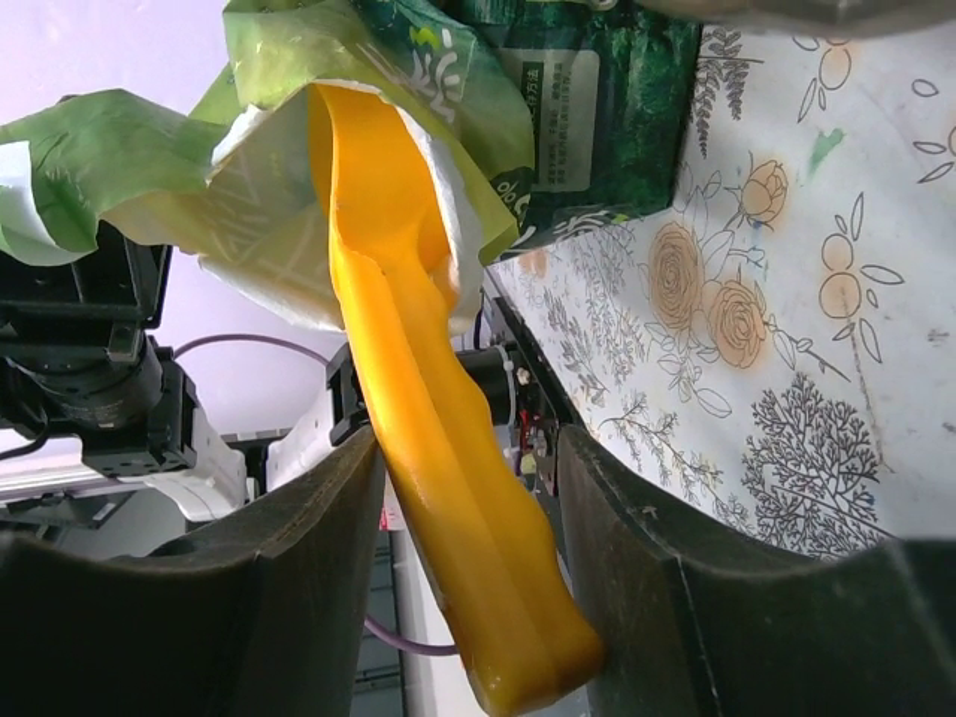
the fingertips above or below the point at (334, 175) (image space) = below
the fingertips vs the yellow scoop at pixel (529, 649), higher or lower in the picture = higher
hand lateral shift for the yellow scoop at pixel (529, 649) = right 1 cm
